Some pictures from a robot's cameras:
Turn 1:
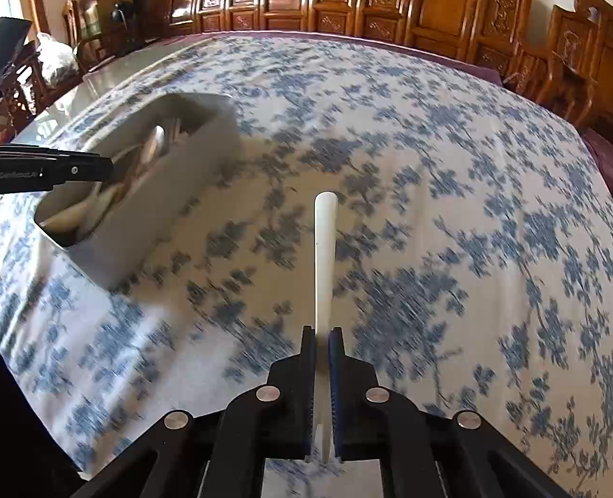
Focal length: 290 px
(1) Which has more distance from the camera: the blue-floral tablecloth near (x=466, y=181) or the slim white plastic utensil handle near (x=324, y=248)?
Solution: the blue-floral tablecloth
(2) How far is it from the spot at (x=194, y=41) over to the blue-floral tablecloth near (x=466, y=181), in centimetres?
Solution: 82.2 cm
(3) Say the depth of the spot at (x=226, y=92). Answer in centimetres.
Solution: 37.9 cm
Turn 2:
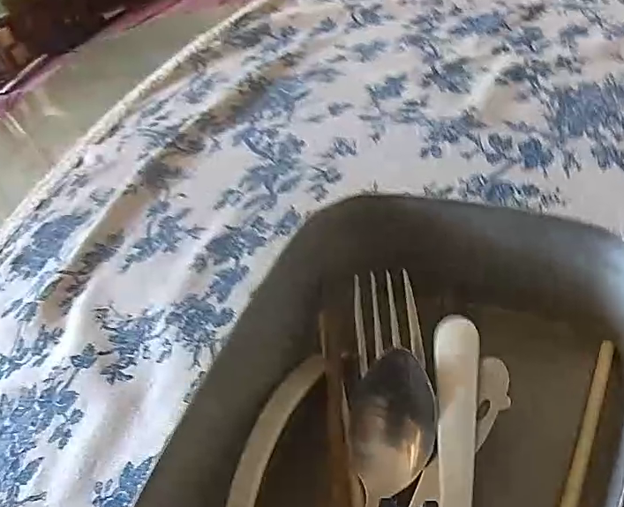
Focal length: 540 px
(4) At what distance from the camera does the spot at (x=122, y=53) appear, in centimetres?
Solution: 70.2 cm
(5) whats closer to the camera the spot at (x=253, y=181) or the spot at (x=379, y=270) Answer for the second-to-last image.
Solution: the spot at (x=379, y=270)
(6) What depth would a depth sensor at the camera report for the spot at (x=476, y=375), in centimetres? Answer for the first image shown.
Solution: 15.1 cm
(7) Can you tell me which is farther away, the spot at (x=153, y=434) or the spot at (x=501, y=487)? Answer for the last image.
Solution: the spot at (x=153, y=434)
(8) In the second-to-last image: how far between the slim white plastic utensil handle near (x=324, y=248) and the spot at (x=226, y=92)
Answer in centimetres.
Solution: 35.2 cm
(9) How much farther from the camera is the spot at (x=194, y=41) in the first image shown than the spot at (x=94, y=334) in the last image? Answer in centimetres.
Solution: 37.4 cm
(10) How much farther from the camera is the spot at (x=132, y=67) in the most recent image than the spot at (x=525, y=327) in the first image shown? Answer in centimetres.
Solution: 45.6 cm
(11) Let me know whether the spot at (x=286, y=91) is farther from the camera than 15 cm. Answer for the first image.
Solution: yes
